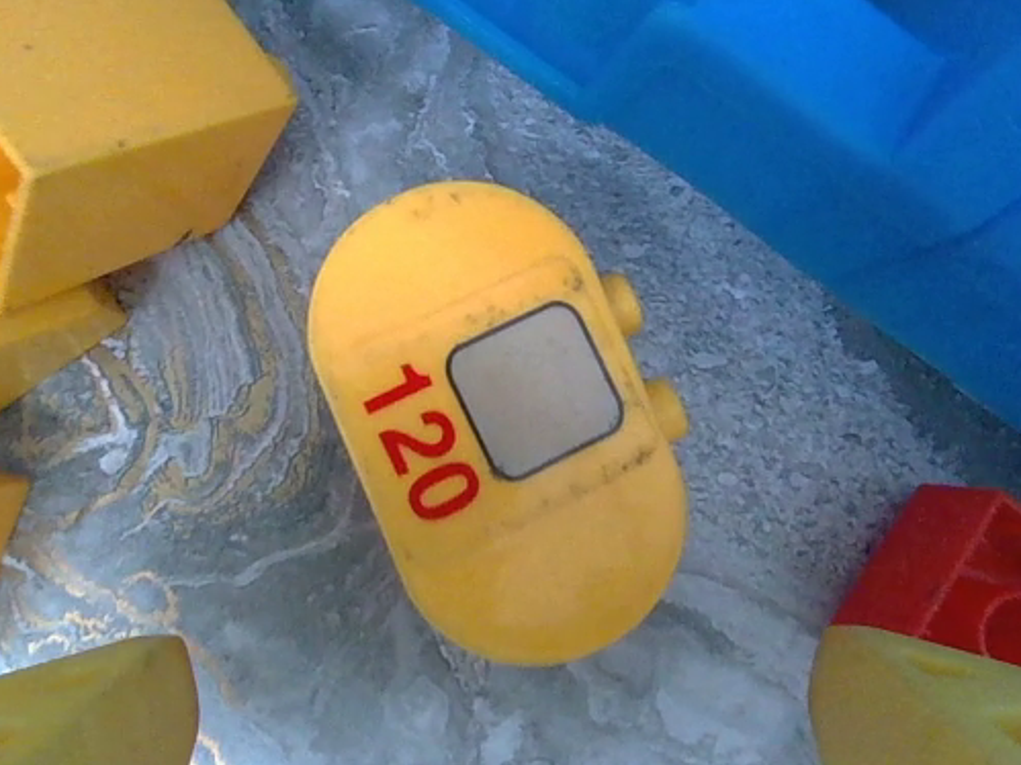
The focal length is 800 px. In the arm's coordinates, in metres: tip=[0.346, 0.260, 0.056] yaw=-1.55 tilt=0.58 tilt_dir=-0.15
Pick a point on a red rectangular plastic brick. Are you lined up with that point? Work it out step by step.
Red rectangular plastic brick: at (968, 573)
Going straight down, the gripper lands at: (500, 661)
Gap right in the picture ~ 0.073 m
Gap up in the picture ~ 0.006 m
Picture right, in the arm's axes = (cos(yaw), sin(yaw)) = (cos(-1.55), sin(-1.55)) = (0.021, -1.000)
Picture up, in the arm's axes = (-sin(yaw), cos(yaw)) = (1.000, 0.021)
Move = gap right * picture right + gap up * picture up = 0.073 * (0.021, -1.000) + 0.006 * (1.000, 0.021) = (0.008, -0.073) m
Goal = tip + move = (0.346, 0.260) + (0.008, -0.073) = (0.354, 0.187) m
Length of the move = sqrt(0.008**2 + (-0.073)**2) = 0.073 m
Lined up (within 0.02 m)? 0.073 >= 0.02, so no
